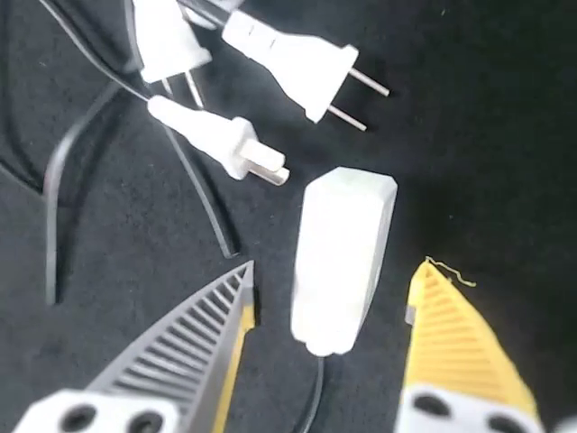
Could you tell me how far apart the surface at x=96, y=217 and the surface at x=392, y=267 really are (mm)? Digits only.
118
Which one is closer up, the white outlet socket @ x=343, y=257 or the slimmer plug @ x=217, y=139?
white outlet socket
Who's closer to the camera, the surface at x=176, y=291 or the surface at x=392, y=267?
surface at x=392, y=267
please estimate depth for the surface at x=113, y=276
Report lengths in mm. Digits only.
169
I'd like the distance from the camera to the surface at x=121, y=16. Report lengths in mm. Digits only.
156
